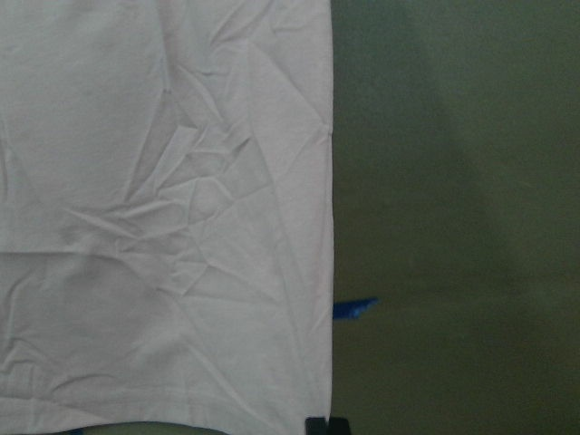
the surface at (119, 209) distance to camera = 264 mm
depth at the surface at (430, 26) = 236 mm
line length the surface at (119, 209) to the surface at (430, 26) = 215 mm
the surface at (217, 306) distance from viewpoint = 238 mm
the surface at (192, 30) z-depth = 249 mm
camera range to the surface at (147, 284) = 261 mm
